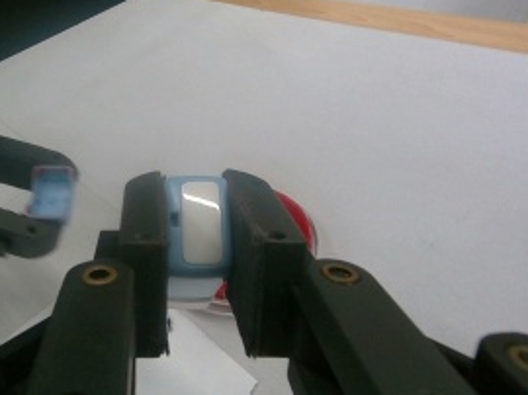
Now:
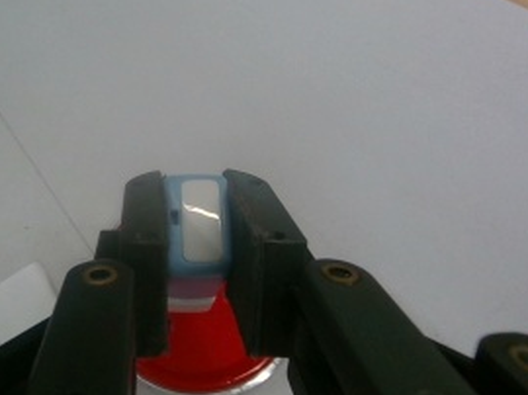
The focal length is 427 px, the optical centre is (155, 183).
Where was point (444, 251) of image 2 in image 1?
[417, 190]
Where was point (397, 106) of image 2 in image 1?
[360, 113]
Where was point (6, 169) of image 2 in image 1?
[83, 205]
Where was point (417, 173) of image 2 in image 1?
[385, 149]
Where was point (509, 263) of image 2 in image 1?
[467, 188]
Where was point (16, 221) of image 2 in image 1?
[97, 235]
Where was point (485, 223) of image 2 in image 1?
[443, 168]
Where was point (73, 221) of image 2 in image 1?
hidden
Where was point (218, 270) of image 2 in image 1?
on the gripper
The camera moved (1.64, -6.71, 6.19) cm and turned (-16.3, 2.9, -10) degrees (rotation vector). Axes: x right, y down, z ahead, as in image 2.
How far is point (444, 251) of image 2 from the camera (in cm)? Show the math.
In image 1: (417, 190)
Lens distortion: small
With the camera's turn undone = (417, 190) rotated by (16.3, -2.9, 10) degrees = (399, 112)
Parallax in y = 112 − 251 = -139 px
Pixels from centre = 112 − 183 = -71 px
Depth = (focal length × move down − pixels from centre × move ahead) / parallax = (427 × (-6.71) − (-71) × 6.19) / (-139) = (-2865.17 − (-439.49)) / (-139) = -2425.68 / (-139) = 17.5 cm
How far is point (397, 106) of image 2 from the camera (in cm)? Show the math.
In image 1: (360, 113)
Lens distortion: small
With the camera's turn undone = (360, 113) rotated by (16.3, -2.9, 10) degrees = (369, 21)
Parallax in y = 21 − 106 = -85 px
Pixels from centre = 21 − 183 = -162 px
Depth = (focal length × move down − pixels from centre × move ahead) / parallax = (427 × (-6.71) − (-162) × 6.19) / (-85) = (-2865.17 − (-1002.78)) / (-85) = -1862.39 / (-85) = 21.9 cm
